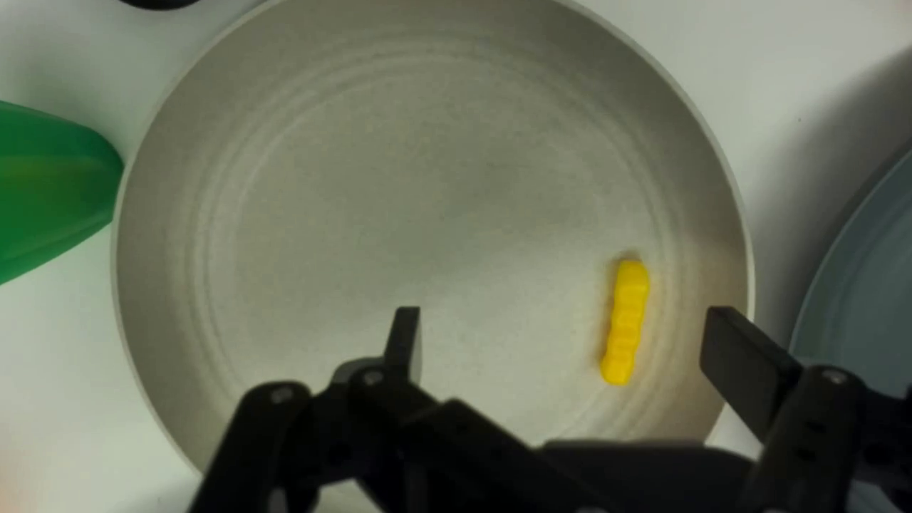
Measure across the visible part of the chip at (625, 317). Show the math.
Actual span: about 5.3 cm
Edges: (614, 384), (636, 260)
Apparent span = sqrt((636 - 614)^2 + (384 - 260)^2) = 126 px
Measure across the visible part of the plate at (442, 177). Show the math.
Actual span: about 24.5 cm
Edges: (116, 243), (737, 204)
Apparent span = sqrt((737 - 116)^2 + (243 - 204)^2) = 622 px
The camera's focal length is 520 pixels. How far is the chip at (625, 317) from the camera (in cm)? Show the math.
Distance from the camera = focal length * actual span / apparent span = 520 * 5.3 / 126 = 21.9 cm
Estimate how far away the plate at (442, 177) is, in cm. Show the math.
Distance from the camera = focal length * actual span / apparent span = 520 * 24.5 / 622 = 20.5 cm
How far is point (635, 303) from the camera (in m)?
0.215
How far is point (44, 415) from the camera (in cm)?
27.4
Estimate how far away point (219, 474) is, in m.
0.088
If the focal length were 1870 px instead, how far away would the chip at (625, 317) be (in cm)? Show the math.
Distance from the camera = focal length * actual span / apparent span = 1870 * 5.3 / 126 = 78.7 cm
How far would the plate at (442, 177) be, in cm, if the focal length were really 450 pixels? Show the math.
Distance from the camera = focal length * actual span / apparent span = 450 * 24.5 / 622 = 17.7 cm
